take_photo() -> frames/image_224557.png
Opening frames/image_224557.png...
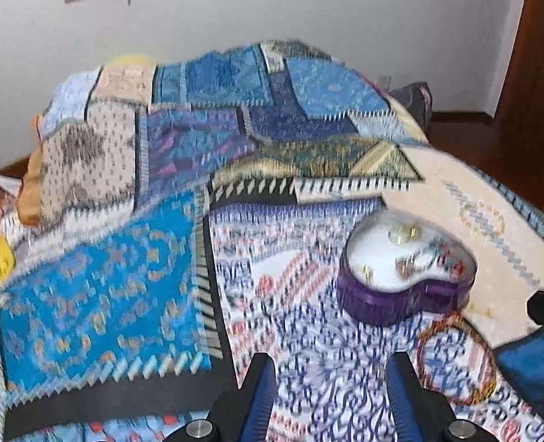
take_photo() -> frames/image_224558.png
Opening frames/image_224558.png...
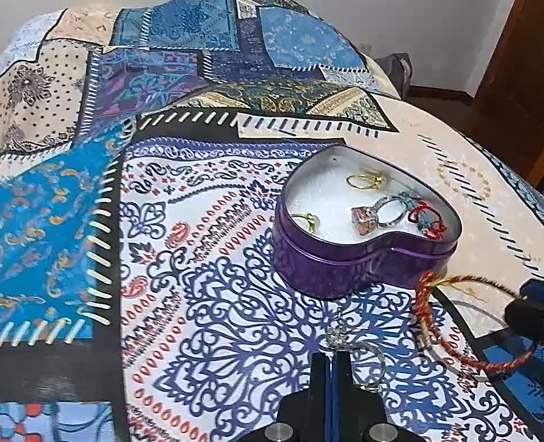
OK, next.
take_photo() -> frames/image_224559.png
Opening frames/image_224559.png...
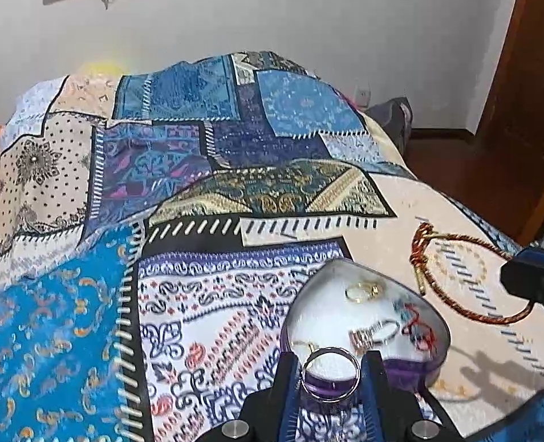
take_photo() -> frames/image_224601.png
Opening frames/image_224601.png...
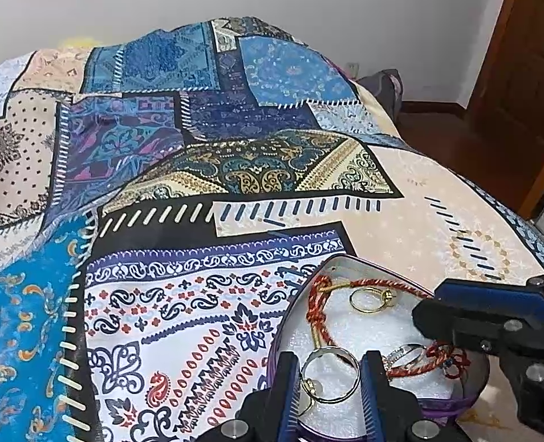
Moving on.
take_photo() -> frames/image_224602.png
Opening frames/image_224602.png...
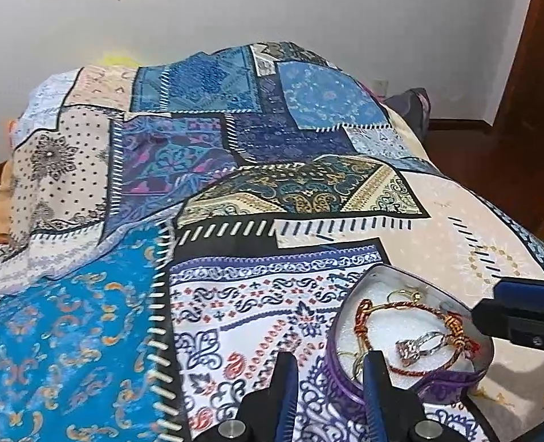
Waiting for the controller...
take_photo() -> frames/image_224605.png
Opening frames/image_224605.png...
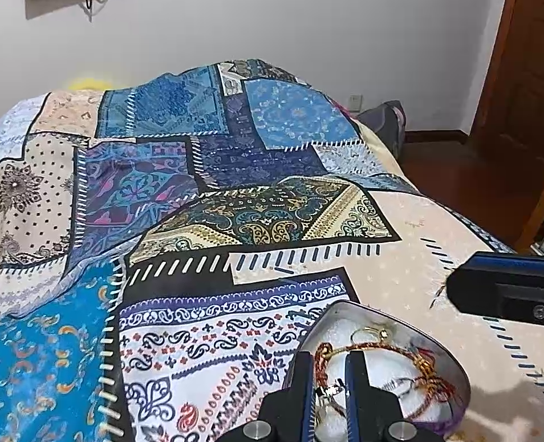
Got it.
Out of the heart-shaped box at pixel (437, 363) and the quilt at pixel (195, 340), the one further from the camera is the quilt.
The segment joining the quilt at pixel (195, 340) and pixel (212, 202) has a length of 154mm.
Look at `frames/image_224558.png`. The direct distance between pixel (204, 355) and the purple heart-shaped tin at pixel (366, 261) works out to 85mm.
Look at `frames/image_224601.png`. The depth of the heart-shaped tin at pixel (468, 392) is 123mm.
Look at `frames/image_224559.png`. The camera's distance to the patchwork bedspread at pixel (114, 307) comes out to 231mm.
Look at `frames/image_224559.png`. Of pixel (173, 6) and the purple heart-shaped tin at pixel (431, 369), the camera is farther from pixel (173, 6).
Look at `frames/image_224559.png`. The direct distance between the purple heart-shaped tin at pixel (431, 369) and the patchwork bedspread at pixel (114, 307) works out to 215mm.
